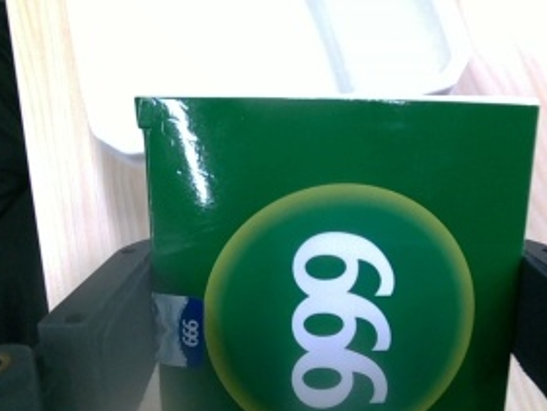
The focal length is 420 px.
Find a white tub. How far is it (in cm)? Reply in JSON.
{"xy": [273, 59], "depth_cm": 33.1}
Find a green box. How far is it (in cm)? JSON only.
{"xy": [335, 293], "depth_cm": 8.3}
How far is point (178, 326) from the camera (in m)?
0.086
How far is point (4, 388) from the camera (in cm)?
5.7
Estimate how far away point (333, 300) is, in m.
0.083
